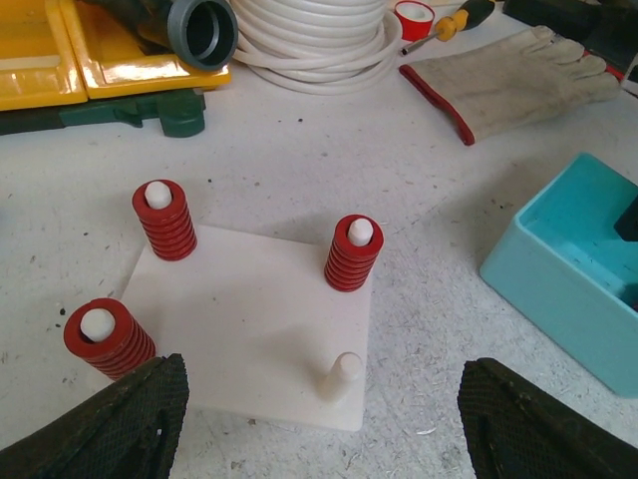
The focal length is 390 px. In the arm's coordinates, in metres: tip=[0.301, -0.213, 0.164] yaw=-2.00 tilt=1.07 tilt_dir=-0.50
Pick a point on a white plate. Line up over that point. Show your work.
White plate: at (249, 319)
Where the gripper would land: (293, 457)
Error right in the picture: about -0.033 m
Error up in the picture: about 0.076 m
Picture right, in the arm's axes = (cos(yaw), sin(yaw)) = (cos(-2.00), sin(-2.00)) = (-0.416, -0.909)
Picture up, in the arm's axes = (-sin(yaw), cos(yaw)) = (0.909, -0.416)
Move = error right * picture right + error up * picture up = -0.033 * (-0.416, -0.909) + 0.076 * (0.909, -0.416) = (0.083, -0.002) m
Goal = tip + move = (0.301, -0.213) + (0.083, -0.002) = (0.384, -0.215) m
Length of the move = sqrt(0.083^2 + (-0.002)^2) = 0.083 m
Lined up before moving (within 0.02 m)? 0.083 >= 0.02, so no
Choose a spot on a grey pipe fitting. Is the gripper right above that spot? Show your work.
Grey pipe fitting: at (204, 30)
Where the gripper would land: (293, 457)
Error right in the picture: about -0.093 m
Error up in the picture: about 0.299 m
Picture right, in the arm's axes = (cos(yaw), sin(yaw)) = (cos(-2.00), sin(-2.00)) = (-0.416, -0.909)
Picture up, in the arm's axes = (-sin(yaw), cos(yaw)) = (0.909, -0.416)
Move = error right * picture right + error up * picture up = -0.093 * (-0.416, -0.909) + 0.299 * (0.909, -0.416) = (0.310, -0.040) m
Goal = tip + move = (0.301, -0.213) + (0.310, -0.040) = (0.611, -0.253) m
Length of the move = sqrt(0.310^2 + (-0.040)^2) = 0.313 m
Lined up (within 0.02 m)? 0.313 >= 0.02, so no
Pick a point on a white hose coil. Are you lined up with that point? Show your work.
White hose coil: at (309, 39)
Where the gripper would land: (293, 457)
Error right in the picture: about -0.006 m (measured parallel to the ground, though from here the point appears right of the landing spot)
Error up in the picture: about 0.336 m
Picture right, in the arm's axes = (cos(yaw), sin(yaw)) = (cos(-2.00), sin(-2.00)) = (-0.416, -0.909)
Picture up, in the arm's axes = (-sin(yaw), cos(yaw)) = (0.909, -0.416)
Move = error right * picture right + error up * picture up = -0.006 * (-0.416, -0.909) + 0.336 * (0.909, -0.416) = (0.308, -0.134) m
Goal = tip + move = (0.301, -0.213) + (0.308, -0.134) = (0.609, -0.347) m
Length of the move = sqrt(0.308^2 + (-0.134)^2) = 0.336 m
Lined up (within 0.02 m)? 0.336 >= 0.02, so no
